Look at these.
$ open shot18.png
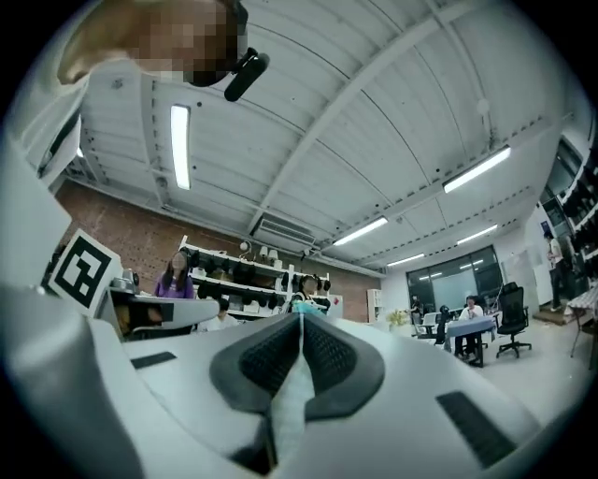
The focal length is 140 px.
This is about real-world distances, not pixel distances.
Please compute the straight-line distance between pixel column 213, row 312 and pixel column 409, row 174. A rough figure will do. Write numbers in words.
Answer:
Two hundred fifty-four centimetres.
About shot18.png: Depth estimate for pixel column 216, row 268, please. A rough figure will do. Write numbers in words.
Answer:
Two hundred twelve centimetres.
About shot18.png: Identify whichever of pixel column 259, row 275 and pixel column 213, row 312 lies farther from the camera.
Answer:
Pixel column 259, row 275.
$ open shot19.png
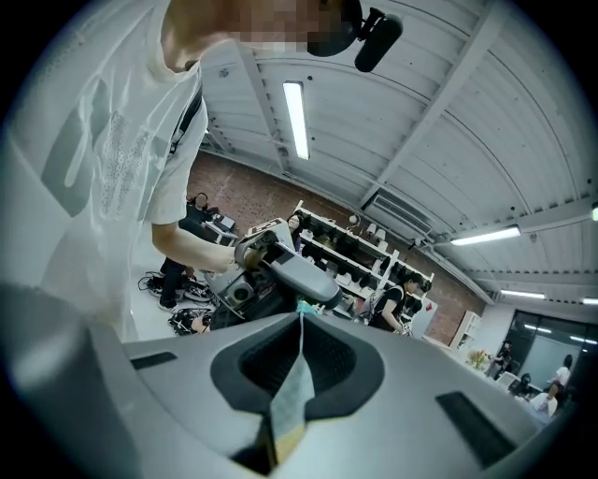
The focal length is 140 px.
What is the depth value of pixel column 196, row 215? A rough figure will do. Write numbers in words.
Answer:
Two hundred thirty-six centimetres.
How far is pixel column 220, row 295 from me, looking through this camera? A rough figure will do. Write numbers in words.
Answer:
Eighteen centimetres.
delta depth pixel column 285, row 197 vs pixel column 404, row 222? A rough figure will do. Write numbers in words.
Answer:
Ninety-five centimetres.
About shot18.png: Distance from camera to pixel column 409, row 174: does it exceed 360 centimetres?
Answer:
No.
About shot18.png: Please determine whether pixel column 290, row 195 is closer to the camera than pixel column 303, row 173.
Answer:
No.
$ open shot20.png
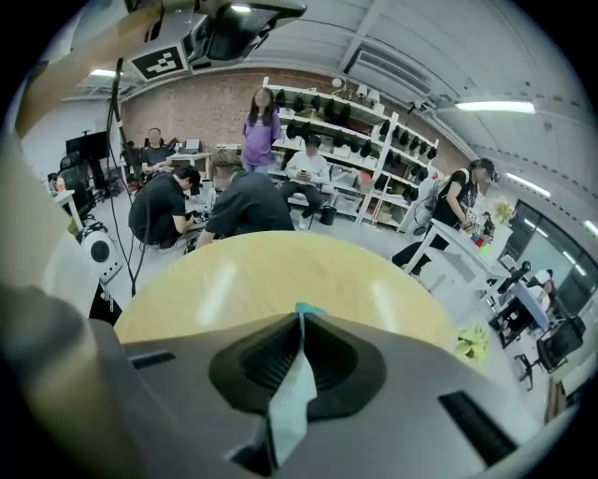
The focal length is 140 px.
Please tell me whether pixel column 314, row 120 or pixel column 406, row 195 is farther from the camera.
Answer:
Pixel column 406, row 195.
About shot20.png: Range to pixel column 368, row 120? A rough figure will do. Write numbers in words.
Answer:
One hundred eighty-four centimetres.
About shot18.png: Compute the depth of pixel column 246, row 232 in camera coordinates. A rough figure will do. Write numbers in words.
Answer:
Three hundred twelve centimetres.
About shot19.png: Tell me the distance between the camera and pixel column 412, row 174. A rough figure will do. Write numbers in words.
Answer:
One hundred sixty-two centimetres.
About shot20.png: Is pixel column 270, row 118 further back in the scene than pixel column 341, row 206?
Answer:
No.
